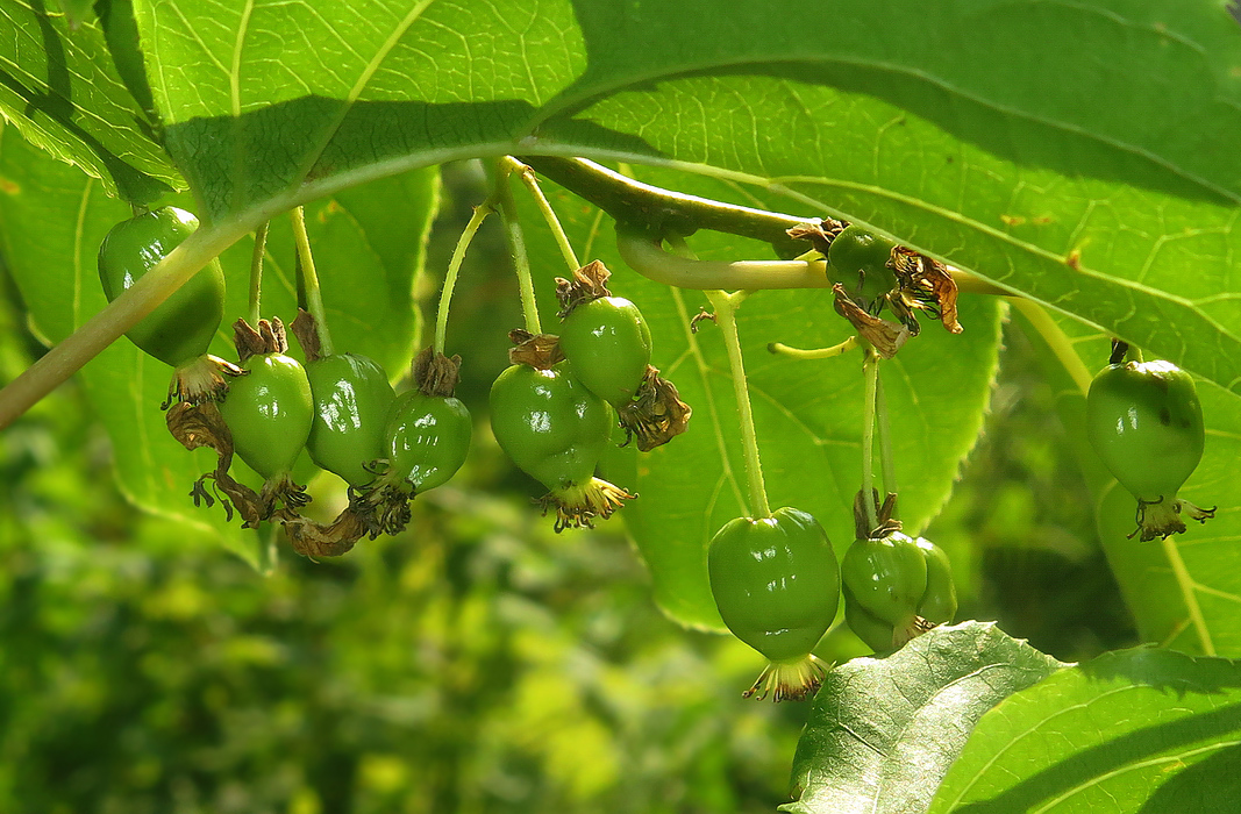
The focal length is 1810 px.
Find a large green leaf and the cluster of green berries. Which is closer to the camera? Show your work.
Large green leaf: pixel (779, 405), depth: about 28.2 cm
Cluster of green berries: pixel (289, 401), depth: about 21.7 cm
Comparison: 21.7 < 28.2
Closer: cluster of green berries
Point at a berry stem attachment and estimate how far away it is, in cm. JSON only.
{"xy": [743, 395], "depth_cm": 23.7}
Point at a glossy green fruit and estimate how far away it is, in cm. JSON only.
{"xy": [184, 304], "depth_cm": 21.1}
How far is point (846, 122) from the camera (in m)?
0.190
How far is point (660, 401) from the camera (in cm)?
22.5
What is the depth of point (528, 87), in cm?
20.2
